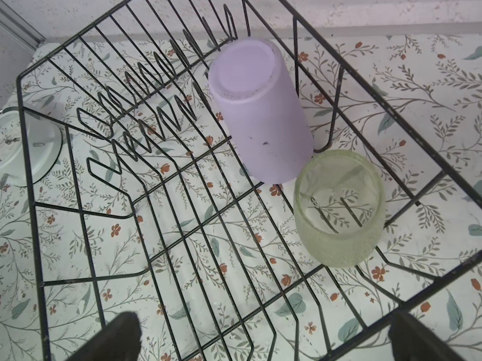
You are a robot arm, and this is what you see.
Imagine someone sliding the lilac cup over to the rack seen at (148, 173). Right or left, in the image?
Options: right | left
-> left
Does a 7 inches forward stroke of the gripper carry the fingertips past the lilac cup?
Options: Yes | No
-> Yes
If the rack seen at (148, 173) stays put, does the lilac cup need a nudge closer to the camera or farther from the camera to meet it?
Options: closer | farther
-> farther
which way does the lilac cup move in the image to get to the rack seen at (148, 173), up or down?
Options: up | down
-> down
